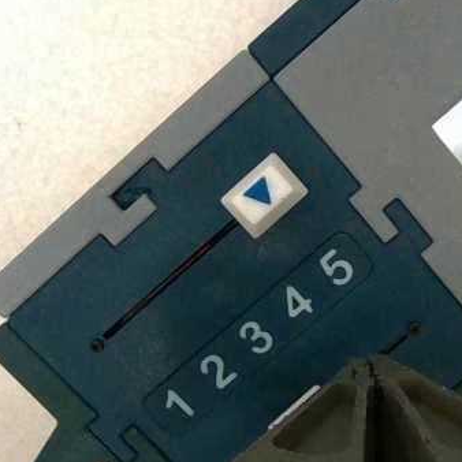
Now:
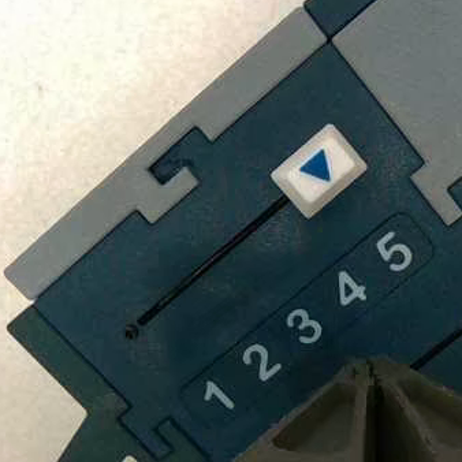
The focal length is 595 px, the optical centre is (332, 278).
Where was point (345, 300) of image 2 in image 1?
[293, 312]
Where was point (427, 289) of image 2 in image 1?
[368, 301]
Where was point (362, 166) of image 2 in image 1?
[303, 190]
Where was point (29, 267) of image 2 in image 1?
[2, 287]
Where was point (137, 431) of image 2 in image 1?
[104, 438]
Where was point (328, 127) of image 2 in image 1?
[272, 156]
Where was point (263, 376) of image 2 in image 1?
[219, 384]
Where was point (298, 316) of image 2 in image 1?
[250, 328]
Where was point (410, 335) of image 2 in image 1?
[354, 344]
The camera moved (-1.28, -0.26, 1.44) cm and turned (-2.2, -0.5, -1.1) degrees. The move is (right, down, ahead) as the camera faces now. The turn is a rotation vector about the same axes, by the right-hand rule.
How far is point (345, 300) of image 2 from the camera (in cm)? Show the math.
In image 1: (293, 312)
Lens distortion: small
Corrected for the turn = (293, 312) rotated by (2.2, 0.5, 1.1) degrees = (298, 288)
Disparity in x = 298 - 345 = -47 px
Pixels from centre = 298 - 332 = -34 px
Depth = (focal length * move right - pixels from centre * move ahead) / disparity = (595 * (-1.28) - (-34) * 1.44) / (-47) = (-761.6 - (-48.96)) / (-47) = -712.64 / (-47) = 15.2 cm
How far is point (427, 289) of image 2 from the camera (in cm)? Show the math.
In image 1: (368, 301)
Lens distortion: small
Corrected for the turn = (368, 301) rotated by (2.2, 0.5, 1.1) degrees = (373, 279)
Disparity in x = 373 - 427 = -54 px
Pixels from centre = 373 - 332 = 41 px
Depth = (focal length * move right - pixels from centre * move ahead) / disparity = (595 * (-1.28) - 41 * 1.44) / (-54) = (-761.6 - 59.04) / (-54) = -820.64 / (-54) = 15.2 cm
